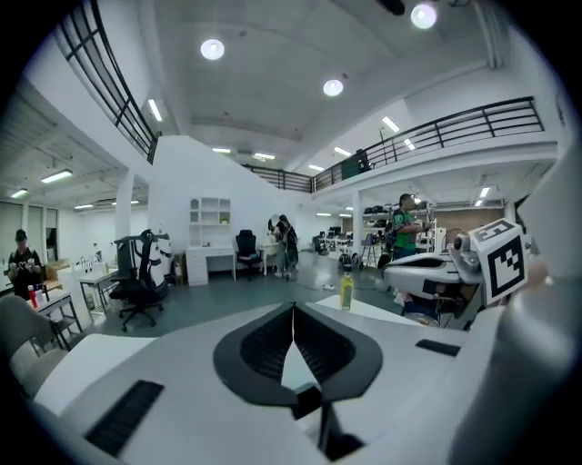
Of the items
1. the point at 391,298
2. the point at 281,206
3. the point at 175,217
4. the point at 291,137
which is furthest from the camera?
the point at 291,137

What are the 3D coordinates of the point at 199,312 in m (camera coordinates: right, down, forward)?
(-1.283, 1.114, 1.584)

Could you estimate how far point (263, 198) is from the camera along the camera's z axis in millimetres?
3742

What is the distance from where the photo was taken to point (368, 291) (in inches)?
88.63

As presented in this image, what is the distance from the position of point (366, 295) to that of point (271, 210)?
124.22 inches

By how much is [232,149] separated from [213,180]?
5046 mm

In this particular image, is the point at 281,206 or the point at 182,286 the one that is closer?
the point at 182,286

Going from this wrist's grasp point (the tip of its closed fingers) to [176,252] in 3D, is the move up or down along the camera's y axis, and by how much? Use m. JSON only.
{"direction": "down", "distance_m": 0.346}

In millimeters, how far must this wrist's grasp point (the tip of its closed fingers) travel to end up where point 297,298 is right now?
2387

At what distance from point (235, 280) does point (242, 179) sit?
8.358 feet

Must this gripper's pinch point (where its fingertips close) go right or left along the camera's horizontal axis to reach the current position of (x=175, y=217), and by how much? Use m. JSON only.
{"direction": "left", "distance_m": 2.613}

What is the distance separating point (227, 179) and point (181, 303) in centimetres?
290.4

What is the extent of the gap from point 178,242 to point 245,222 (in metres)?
1.70

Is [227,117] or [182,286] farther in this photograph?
[227,117]

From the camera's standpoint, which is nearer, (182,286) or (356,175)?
(182,286)

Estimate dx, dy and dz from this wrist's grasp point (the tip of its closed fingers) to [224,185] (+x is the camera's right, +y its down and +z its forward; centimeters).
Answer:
(-166.0, -127.7, 302.8)

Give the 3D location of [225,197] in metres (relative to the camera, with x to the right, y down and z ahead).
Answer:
(-1.618, -0.921, 3.165)

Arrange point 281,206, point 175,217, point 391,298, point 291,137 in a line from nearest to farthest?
point 391,298 → point 175,217 → point 281,206 → point 291,137

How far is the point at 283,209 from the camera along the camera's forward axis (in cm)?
413.4

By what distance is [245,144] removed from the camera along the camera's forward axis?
6.36m

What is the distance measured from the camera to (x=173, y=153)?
2.47 metres

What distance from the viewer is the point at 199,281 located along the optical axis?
248.8cm

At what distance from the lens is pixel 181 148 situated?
2.54 m

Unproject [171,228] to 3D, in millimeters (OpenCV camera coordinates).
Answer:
(-2690, -138, 2543)

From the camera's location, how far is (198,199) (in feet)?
8.93

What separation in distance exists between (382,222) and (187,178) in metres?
5.27

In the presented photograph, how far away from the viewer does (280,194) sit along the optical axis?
4.06 metres
